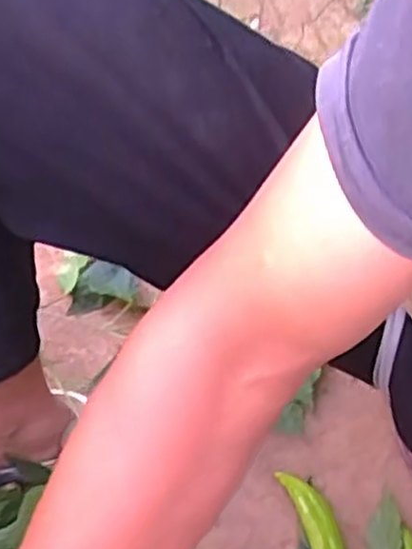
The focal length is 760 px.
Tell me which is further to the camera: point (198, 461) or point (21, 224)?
point (21, 224)

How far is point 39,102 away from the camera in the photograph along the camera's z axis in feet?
1.28

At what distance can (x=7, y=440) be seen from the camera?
0.69 metres

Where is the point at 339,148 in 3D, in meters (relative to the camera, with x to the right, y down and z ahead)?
(0.050, -0.047, 0.286)

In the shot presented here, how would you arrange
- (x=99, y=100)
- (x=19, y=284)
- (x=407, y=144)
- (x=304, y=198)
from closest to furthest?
(x=407, y=144), (x=304, y=198), (x=99, y=100), (x=19, y=284)

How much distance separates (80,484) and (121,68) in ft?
0.69

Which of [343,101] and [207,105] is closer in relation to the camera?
[343,101]

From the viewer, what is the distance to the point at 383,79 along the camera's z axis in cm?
27.3

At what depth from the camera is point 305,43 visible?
104.1cm

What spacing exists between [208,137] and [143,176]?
0.04 m

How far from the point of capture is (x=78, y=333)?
0.87 metres

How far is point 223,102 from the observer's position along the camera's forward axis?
1.402 ft

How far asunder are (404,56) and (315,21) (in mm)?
842

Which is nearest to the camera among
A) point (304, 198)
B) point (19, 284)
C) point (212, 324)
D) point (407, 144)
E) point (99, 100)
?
point (407, 144)

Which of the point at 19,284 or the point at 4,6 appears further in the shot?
the point at 19,284

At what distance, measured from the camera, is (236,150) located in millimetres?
436

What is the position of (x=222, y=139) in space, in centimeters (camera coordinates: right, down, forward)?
(0.9, -7.5, 43.1)

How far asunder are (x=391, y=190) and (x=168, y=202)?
182 mm

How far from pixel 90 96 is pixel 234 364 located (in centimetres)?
15.8

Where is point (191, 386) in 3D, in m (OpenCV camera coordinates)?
(-0.007, 0.053, 0.356)

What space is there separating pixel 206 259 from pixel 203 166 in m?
0.08

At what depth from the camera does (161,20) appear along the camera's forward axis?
0.41 meters

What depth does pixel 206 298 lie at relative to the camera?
1.159 ft
